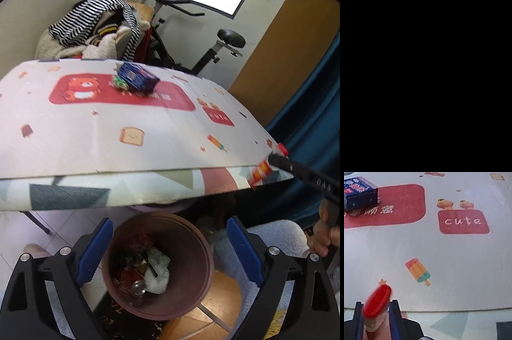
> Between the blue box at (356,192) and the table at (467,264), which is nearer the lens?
The table sits closer.
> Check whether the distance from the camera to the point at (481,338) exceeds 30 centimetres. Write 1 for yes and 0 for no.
0
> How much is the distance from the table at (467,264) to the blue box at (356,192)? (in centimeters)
I'd say 26.8 centimetres.
